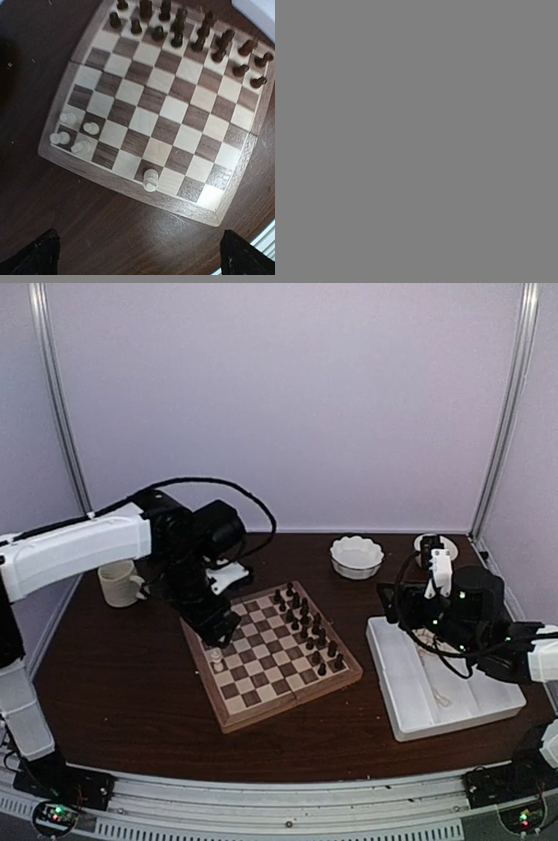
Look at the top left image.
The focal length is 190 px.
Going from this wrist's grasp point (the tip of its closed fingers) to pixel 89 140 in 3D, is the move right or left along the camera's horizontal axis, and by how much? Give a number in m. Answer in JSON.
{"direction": "left", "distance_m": 0.065}

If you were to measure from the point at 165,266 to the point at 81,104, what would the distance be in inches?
11.45

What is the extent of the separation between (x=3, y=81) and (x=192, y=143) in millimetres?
339

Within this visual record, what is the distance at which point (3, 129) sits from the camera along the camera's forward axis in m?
0.287

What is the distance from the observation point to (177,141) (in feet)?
0.800

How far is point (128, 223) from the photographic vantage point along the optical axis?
0.275 metres

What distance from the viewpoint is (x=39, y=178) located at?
0.283 m

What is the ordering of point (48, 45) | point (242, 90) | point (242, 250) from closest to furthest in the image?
1. point (242, 250)
2. point (242, 90)
3. point (48, 45)

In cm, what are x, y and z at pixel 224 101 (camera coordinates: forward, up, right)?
(23.8, 4.9, 11.7)

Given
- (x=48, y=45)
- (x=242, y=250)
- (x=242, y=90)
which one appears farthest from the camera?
(x=48, y=45)

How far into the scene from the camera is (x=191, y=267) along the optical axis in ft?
0.886

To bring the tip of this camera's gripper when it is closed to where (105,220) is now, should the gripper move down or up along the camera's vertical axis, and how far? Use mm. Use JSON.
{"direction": "down", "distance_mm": 73}

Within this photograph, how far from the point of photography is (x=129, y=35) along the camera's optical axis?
0.245 meters

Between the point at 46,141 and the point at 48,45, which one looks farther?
the point at 48,45

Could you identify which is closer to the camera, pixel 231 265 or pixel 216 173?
pixel 231 265

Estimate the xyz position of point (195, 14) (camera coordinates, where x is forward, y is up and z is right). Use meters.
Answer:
(0.239, 0.183, 0.085)

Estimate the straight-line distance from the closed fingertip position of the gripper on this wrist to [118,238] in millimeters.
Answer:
215

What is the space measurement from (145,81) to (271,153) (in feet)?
0.750

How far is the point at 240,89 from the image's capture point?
0.775ft

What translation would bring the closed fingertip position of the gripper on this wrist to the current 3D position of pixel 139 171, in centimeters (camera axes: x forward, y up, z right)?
(15.7, 1.1, 0.1)

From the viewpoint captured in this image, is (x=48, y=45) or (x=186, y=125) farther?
(x=48, y=45)

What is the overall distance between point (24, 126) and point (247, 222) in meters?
0.405

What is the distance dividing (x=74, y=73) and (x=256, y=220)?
367 millimetres

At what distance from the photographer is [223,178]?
0.241 metres

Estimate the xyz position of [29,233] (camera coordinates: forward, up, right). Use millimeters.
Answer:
(288, -175, -199)

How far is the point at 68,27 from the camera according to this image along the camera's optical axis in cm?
27.6

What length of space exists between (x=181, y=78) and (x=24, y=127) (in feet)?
0.838
